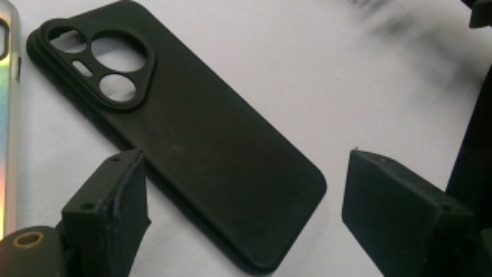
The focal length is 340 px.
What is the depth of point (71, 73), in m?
0.157
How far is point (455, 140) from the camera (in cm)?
28.6
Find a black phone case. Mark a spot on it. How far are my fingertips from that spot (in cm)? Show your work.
Where the fingertips would meet: pixel (242, 188), depth ≈ 11.2 cm
Black phone case: pixel (240, 180), depth ≈ 16.7 cm
Ahead = object depth − fingertip depth = 16.7 − 11.2 = 5.5 cm
Right of the fingertips ≈ 0.4 cm
Down from the fingertips ≈ -0.1 cm
Straight-line distance = √(ahead² + right² + down²) = √(5.5² + 0.4² + (-0.1)²) = 5.5 cm
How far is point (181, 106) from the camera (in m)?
0.176
